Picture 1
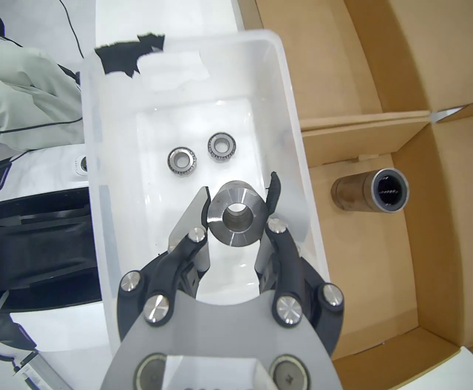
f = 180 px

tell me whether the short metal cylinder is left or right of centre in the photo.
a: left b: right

b: right

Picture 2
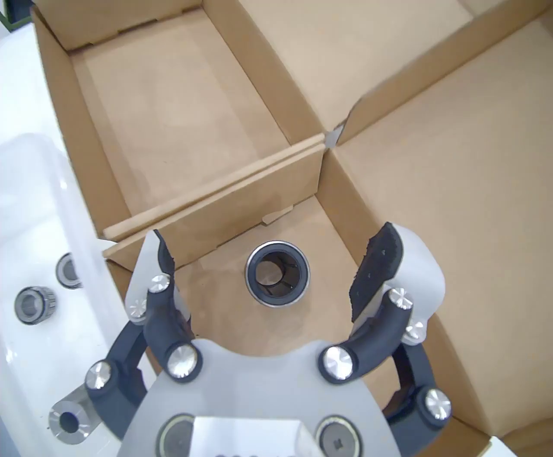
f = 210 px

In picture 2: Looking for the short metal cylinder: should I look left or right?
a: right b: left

b: left

